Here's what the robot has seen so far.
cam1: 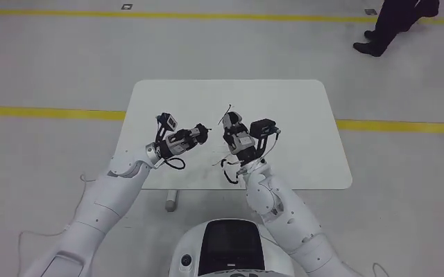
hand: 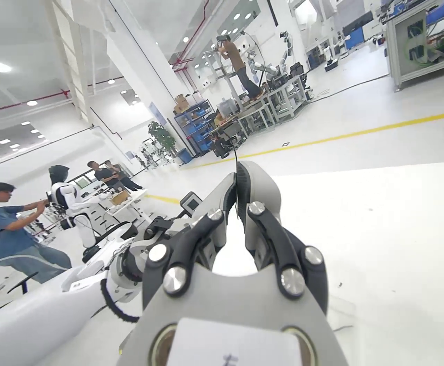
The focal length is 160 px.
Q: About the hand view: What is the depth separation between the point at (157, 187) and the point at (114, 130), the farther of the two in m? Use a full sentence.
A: Taking the point at (157, 187) as the reference, the point at (114, 130) is farther away by 1.30 metres.
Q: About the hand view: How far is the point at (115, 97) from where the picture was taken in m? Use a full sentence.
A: Along the camera's viewing axis, the point at (115, 97) is 5.96 metres out.
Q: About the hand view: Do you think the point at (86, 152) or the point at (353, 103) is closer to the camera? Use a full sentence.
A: Measured from the camera, the closer of the point at (86, 152) and the point at (353, 103) is the point at (353, 103).
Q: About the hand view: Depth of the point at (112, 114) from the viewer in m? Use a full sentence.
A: Looking through the camera, the point at (112, 114) is about 5.99 metres away.
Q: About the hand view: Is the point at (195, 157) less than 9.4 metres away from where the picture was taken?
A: yes
